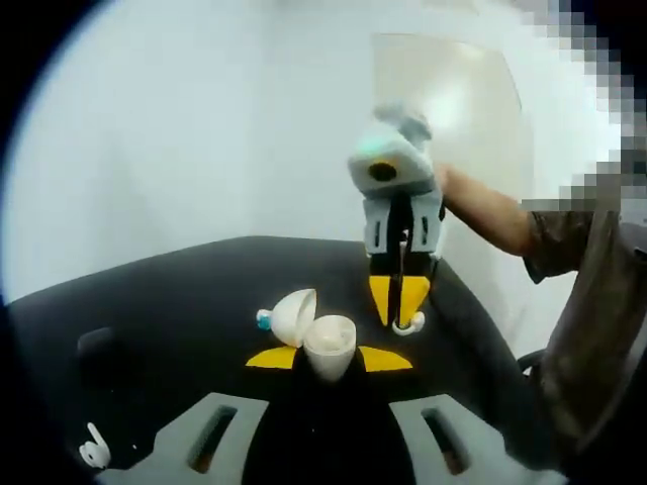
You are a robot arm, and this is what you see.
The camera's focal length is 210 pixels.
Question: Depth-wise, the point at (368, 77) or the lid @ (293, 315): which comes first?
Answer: The lid @ (293, 315)

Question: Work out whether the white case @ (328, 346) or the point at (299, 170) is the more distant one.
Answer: The point at (299, 170)

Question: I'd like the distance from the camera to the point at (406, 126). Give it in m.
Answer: 0.146 m

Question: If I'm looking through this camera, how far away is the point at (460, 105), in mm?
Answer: 520 mm

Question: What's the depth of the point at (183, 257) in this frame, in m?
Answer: 0.438 m

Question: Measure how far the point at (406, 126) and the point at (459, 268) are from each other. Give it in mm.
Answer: 633 mm

